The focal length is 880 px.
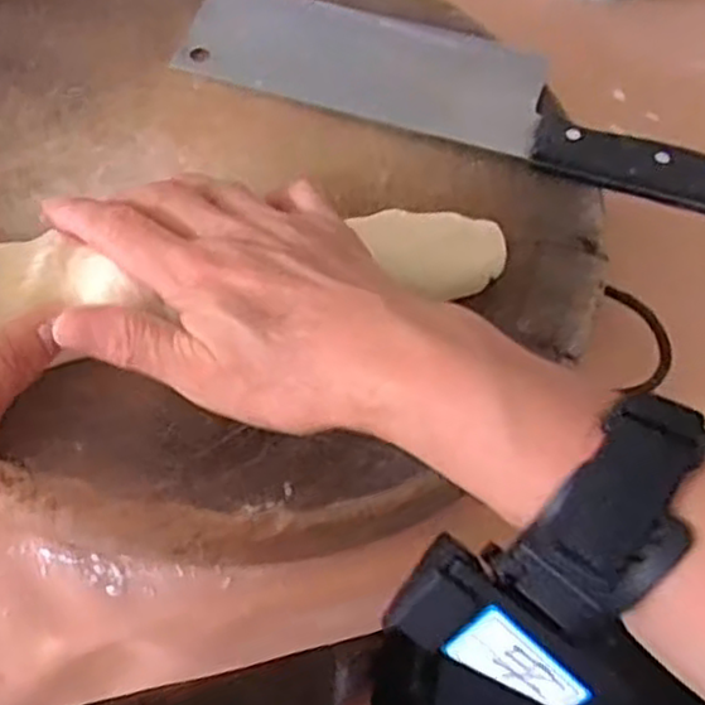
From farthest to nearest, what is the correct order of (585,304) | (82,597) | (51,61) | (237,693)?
(237,693), (51,61), (585,304), (82,597)

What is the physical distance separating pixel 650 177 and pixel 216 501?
253 mm

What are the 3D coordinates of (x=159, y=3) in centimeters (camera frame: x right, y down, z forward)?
(-10.3, -18.4, 47.4)

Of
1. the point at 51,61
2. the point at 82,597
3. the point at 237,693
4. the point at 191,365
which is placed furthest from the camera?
the point at 237,693

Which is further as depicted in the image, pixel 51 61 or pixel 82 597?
pixel 51 61

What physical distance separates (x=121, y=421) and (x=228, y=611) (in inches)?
3.46

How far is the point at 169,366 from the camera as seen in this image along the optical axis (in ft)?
0.950

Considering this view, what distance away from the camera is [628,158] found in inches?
17.04

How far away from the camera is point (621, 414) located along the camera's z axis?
26.1 cm

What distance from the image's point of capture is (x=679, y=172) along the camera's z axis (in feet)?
1.404

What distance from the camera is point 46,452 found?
31.4cm

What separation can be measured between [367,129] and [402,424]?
211mm

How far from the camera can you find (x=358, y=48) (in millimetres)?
466

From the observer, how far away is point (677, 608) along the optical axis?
0.250 m

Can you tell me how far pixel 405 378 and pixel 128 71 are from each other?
0.261 metres

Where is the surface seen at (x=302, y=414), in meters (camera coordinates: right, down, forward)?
(-0.017, 0.020, 0.284)

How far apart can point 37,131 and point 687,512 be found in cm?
32.3

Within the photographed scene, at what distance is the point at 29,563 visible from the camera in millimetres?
328

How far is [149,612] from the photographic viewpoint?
0.329 metres

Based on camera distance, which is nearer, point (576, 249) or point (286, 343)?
point (286, 343)

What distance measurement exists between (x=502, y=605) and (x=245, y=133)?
258 millimetres

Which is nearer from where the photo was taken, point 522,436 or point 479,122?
point 522,436

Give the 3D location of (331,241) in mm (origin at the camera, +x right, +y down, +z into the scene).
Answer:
(-8, -39, 317)
